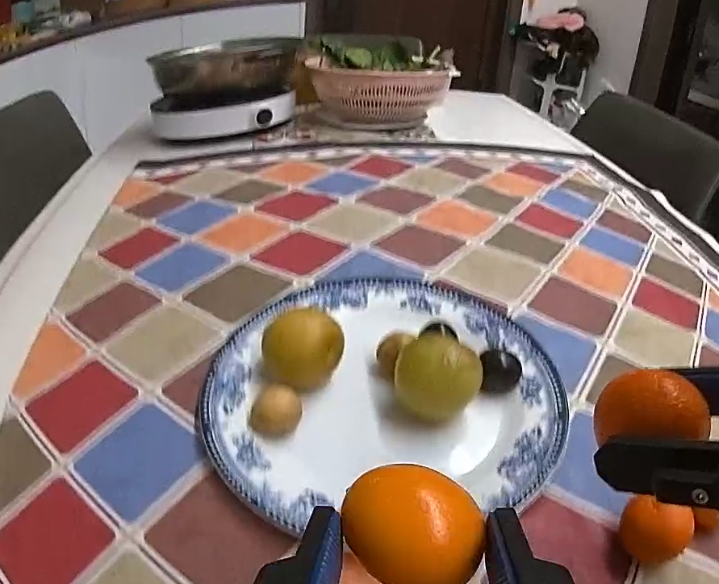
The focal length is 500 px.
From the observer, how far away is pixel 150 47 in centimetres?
162.4

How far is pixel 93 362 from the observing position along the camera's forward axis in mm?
323

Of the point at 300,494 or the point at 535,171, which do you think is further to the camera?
the point at 535,171

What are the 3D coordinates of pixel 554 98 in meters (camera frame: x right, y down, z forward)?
(0.830, -0.908, 1.989)

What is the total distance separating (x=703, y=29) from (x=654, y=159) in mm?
1386

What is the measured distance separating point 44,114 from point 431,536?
3.357 ft

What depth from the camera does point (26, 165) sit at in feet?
2.36

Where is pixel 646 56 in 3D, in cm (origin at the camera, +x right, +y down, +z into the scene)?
(105.3, -98.5, 154.8)

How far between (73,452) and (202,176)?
1.429 feet

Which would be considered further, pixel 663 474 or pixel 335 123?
pixel 335 123

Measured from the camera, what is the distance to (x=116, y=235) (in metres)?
0.49

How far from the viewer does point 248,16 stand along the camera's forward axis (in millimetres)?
1647

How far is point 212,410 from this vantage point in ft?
0.88

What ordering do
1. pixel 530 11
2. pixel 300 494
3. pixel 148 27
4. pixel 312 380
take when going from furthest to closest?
pixel 530 11, pixel 148 27, pixel 312 380, pixel 300 494

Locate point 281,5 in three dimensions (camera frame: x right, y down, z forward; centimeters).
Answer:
(-31.7, -110.4, 164.8)

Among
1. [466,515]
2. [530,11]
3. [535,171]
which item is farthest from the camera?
[530,11]

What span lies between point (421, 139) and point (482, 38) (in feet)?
6.12

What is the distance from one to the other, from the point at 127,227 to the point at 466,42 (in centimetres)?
221.7

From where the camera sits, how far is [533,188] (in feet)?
1.98

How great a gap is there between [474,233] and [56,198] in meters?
0.56

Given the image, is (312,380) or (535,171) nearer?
(312,380)

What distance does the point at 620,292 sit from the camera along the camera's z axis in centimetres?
40.7

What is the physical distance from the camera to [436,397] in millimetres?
256
